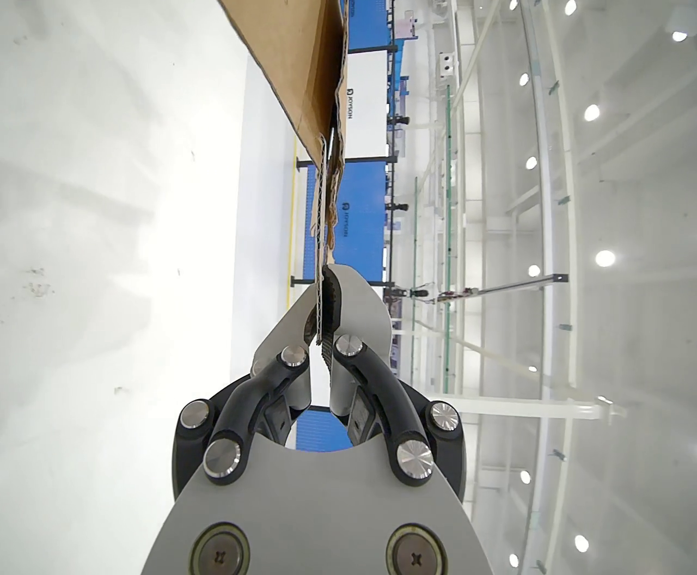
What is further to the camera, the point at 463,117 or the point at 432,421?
the point at 463,117

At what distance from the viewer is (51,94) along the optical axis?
200 mm

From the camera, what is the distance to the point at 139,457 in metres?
0.303

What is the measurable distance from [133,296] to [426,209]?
16.574ft

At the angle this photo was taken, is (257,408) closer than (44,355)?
Yes

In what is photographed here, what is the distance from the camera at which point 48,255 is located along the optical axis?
0.212 meters

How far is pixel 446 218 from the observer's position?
4.704 m

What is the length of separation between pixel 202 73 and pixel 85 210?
0.293m

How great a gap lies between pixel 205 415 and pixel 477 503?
20.836ft

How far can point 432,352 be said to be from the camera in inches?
187.71

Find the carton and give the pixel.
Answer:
(294, 66)

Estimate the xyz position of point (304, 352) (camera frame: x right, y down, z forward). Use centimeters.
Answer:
(-0.9, 2.4, 8.7)

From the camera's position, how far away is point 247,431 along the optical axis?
2.54 inches

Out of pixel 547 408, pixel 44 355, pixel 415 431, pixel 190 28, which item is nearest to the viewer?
pixel 415 431

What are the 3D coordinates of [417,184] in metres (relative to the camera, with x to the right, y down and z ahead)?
(1.565, -1.746, 4.653)

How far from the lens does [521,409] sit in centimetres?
296.2

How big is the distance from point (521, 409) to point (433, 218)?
3243mm

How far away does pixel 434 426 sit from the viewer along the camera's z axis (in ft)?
0.226
